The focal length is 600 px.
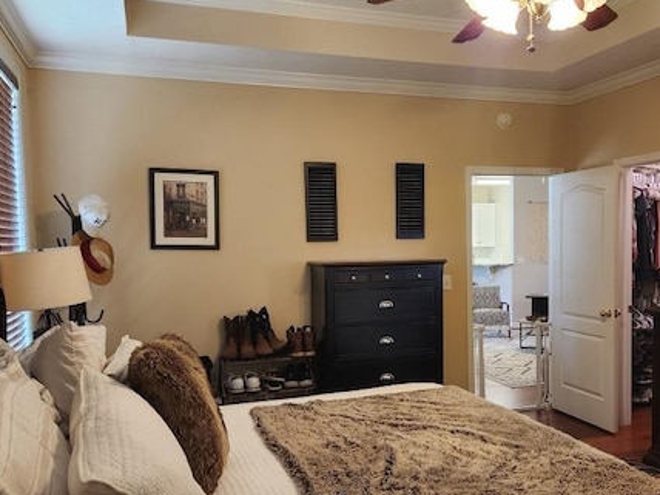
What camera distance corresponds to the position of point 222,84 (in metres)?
4.20

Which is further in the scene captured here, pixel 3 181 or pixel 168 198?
pixel 168 198

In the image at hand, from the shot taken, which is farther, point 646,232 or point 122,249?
point 646,232

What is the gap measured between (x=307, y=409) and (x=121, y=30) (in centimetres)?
229

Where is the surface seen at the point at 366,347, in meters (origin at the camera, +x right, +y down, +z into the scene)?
(0.25, 0.67, 3.99)

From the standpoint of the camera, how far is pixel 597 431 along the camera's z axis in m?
4.34

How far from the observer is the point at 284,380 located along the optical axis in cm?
405

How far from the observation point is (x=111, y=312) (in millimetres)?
4021

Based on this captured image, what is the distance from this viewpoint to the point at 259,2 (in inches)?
146

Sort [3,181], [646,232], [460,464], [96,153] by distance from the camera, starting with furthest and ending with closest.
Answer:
[646,232] > [96,153] > [3,181] > [460,464]

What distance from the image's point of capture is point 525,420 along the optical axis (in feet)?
7.84

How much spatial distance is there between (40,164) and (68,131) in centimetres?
26

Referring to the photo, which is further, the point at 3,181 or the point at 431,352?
the point at 431,352

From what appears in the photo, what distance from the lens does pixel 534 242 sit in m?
9.53

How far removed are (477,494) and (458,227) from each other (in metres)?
3.19

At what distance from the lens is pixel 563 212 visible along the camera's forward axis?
4745 millimetres

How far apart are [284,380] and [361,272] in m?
0.89

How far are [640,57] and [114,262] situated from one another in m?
3.68

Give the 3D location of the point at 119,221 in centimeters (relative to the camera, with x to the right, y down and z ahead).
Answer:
(-135, -16, 404)

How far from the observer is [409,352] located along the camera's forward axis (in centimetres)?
407

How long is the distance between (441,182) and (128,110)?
2.27 meters

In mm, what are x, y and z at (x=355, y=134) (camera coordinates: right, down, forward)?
(194, -821, 4468)

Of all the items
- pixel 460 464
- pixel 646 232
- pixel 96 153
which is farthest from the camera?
pixel 646 232
